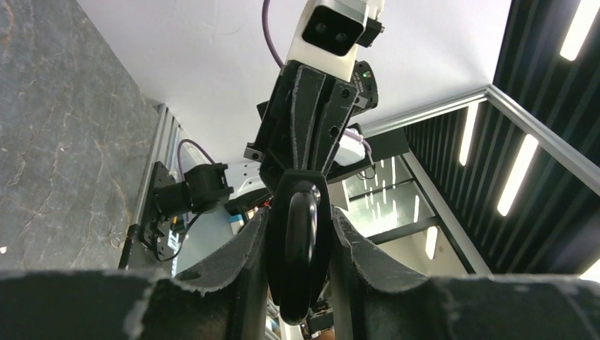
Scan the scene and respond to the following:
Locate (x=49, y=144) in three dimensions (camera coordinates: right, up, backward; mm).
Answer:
(-333, 35, -396)

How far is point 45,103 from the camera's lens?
410 mm

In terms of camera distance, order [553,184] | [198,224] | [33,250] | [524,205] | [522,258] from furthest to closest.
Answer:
[522,258] > [524,205] > [553,184] > [198,224] > [33,250]

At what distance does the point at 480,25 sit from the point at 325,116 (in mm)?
792

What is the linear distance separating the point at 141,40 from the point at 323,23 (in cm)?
59.1

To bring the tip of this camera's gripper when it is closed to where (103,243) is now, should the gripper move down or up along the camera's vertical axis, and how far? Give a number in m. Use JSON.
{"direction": "down", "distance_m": 0.085}

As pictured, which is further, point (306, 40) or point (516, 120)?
point (516, 120)

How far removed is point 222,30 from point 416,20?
0.472 metres

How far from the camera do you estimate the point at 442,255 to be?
413.7 cm

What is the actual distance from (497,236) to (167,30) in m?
3.872

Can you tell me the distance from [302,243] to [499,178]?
360.6cm

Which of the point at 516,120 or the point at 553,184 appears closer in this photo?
the point at 516,120

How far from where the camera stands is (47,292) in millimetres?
32

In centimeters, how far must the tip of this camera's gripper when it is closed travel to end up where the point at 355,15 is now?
16.3

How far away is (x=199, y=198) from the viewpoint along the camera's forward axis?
0.557 meters

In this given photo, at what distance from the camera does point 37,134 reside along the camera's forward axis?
383mm

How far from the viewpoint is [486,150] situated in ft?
10.412

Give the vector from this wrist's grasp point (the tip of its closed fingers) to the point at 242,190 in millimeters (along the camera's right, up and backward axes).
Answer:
(-118, -19, -437)

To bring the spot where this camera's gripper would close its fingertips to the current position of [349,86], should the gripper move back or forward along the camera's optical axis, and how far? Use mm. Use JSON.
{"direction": "forward", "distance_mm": 99}

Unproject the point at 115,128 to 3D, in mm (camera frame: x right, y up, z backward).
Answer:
(-341, 77, -548)

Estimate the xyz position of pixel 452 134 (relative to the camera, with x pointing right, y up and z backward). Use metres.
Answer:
(1.798, 0.444, -3.724)

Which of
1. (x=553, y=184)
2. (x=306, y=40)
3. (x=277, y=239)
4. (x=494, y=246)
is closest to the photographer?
(x=277, y=239)

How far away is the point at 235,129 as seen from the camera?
0.891 metres

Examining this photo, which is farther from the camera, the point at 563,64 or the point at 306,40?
the point at 563,64

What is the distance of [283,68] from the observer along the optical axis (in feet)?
0.838

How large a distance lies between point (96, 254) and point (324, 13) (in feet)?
1.390

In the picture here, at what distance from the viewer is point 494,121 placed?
9.675 ft
